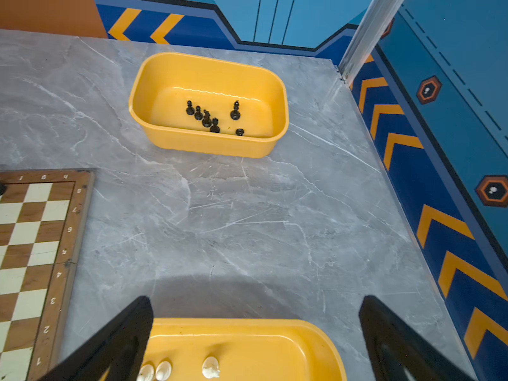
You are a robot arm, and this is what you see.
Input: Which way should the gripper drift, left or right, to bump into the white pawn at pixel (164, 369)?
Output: left
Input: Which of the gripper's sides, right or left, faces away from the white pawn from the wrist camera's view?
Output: right
